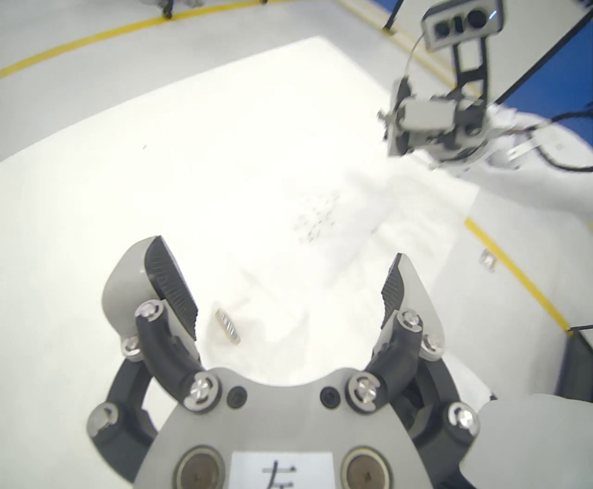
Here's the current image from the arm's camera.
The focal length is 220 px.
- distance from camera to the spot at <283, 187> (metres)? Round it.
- 0.37m
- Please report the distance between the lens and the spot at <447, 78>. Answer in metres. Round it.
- 2.31m
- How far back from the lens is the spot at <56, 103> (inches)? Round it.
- 42in
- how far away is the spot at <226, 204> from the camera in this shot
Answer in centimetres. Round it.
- 34cm
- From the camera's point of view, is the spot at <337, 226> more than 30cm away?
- yes
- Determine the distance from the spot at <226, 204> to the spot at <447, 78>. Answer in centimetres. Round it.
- 326cm
